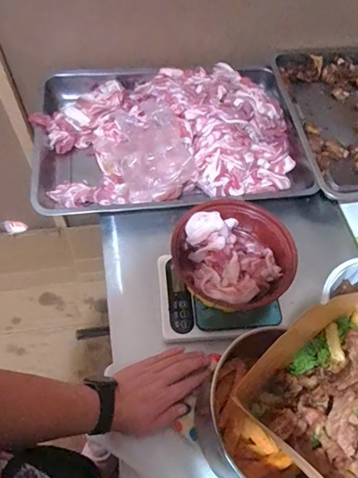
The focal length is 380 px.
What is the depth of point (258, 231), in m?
0.525
